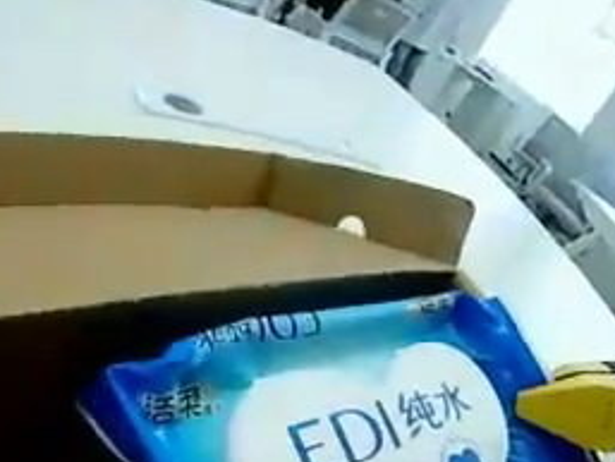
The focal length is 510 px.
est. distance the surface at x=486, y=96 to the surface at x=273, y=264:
509 cm
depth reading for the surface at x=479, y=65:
513 cm
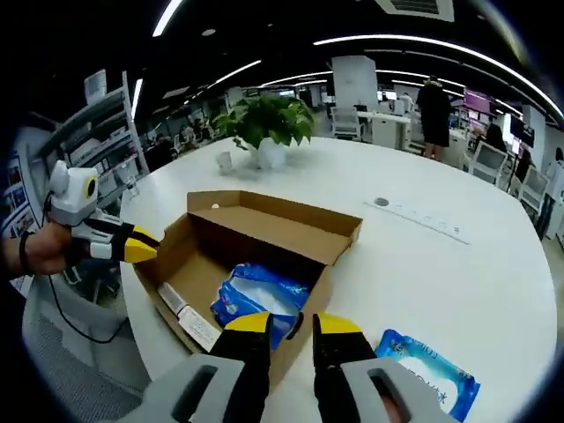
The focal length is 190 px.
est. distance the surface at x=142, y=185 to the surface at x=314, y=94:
560 cm
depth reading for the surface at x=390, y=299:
23 cm
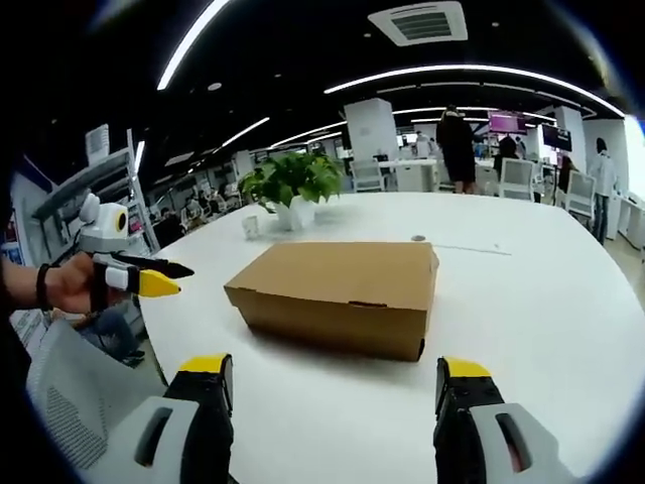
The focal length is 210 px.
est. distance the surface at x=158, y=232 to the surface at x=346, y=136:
511 cm
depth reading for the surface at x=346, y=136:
521 cm
